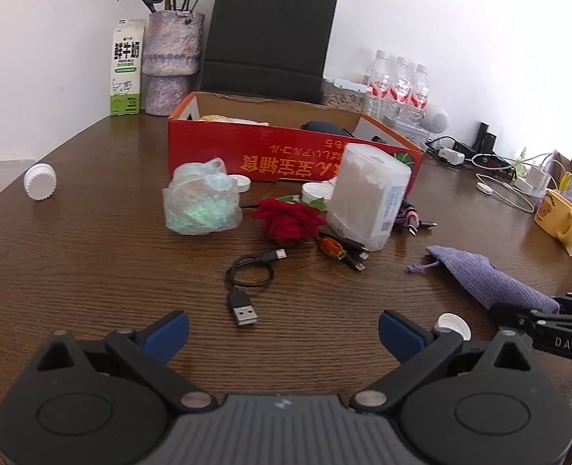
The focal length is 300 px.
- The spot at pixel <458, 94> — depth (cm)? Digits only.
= 70.8
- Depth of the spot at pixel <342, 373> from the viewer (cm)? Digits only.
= 16.0
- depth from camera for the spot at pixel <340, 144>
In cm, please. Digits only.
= 34.0
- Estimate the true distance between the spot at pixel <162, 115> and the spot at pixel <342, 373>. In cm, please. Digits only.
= 62.2
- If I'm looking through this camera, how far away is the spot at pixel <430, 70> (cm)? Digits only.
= 67.0
